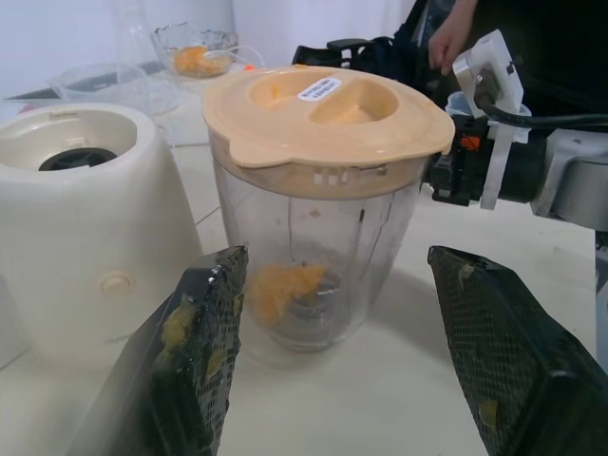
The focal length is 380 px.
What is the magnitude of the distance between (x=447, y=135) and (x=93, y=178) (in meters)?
0.181

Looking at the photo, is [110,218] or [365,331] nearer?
[110,218]

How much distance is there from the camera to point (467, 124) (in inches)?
9.85

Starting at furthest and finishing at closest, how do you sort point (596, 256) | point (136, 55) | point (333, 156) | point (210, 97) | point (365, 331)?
1. point (136, 55)
2. point (596, 256)
3. point (365, 331)
4. point (210, 97)
5. point (333, 156)

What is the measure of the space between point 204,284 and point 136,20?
1.889ft

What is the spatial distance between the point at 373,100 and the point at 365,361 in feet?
0.604

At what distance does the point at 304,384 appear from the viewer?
0.851 feet

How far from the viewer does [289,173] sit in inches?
6.39

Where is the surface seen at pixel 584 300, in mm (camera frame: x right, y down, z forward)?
(267, 69, 350)

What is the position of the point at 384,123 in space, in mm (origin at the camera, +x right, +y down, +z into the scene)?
(38, -50, 177)

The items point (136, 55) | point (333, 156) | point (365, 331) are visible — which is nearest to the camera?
point (333, 156)

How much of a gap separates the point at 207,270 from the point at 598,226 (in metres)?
0.258

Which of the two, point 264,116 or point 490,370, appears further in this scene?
point 264,116

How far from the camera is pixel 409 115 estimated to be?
7.38 inches

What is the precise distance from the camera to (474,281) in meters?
0.076

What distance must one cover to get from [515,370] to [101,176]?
0.203m

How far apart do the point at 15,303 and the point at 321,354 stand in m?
0.210

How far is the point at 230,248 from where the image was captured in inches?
3.87

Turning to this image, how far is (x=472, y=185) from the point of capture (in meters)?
0.258

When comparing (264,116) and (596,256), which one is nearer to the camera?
(264,116)

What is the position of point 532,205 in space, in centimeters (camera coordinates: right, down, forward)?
(16.0, -1.6, 25.9)

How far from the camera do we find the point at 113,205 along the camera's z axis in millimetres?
206

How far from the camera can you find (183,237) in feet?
0.852
